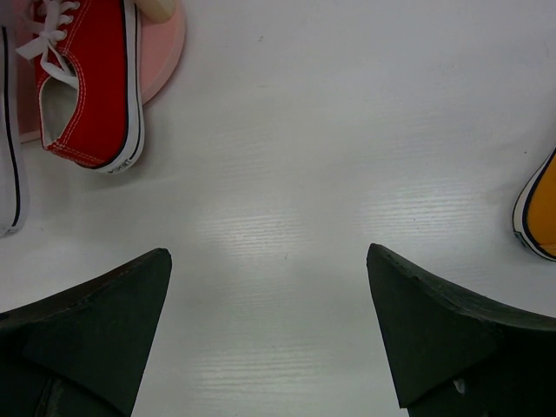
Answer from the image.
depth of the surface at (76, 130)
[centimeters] Looks like 25.6 cm.
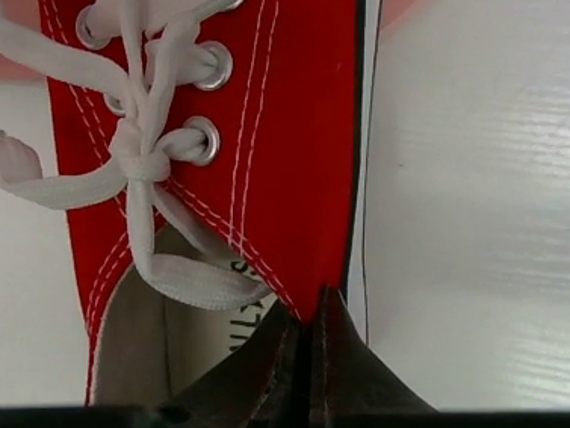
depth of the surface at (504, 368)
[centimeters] Looks like 20.5 cm.
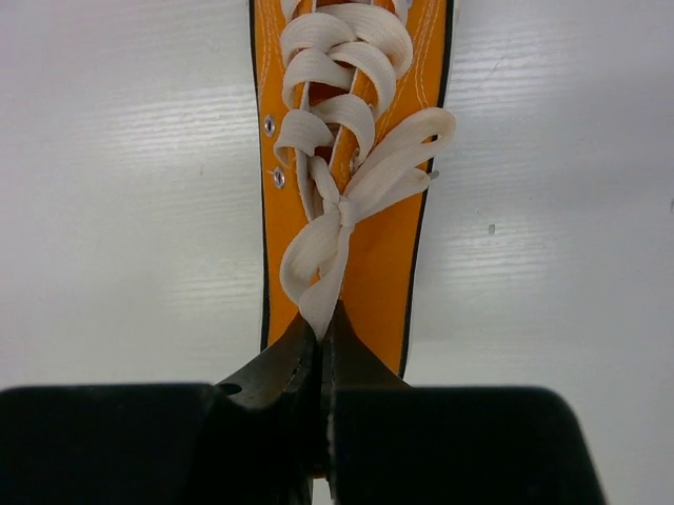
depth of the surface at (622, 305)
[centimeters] Looks like 23.1 cm.
